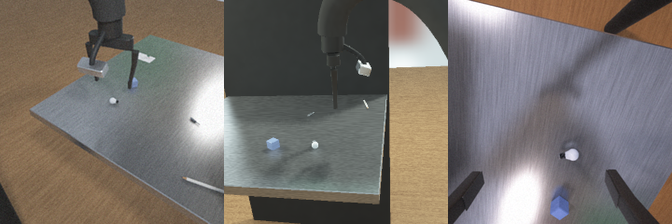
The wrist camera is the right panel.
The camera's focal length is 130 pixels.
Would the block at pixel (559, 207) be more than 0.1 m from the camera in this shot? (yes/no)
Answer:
yes
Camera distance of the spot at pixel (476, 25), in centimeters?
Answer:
roughly 19.1 cm
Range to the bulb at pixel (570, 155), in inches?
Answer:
roughly 9.4 in
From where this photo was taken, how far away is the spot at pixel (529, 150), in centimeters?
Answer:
roughly 25.7 cm
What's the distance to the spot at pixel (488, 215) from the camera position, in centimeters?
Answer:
roughly 31.9 cm
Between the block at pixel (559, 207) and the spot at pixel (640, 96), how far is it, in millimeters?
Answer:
roughly 257 mm
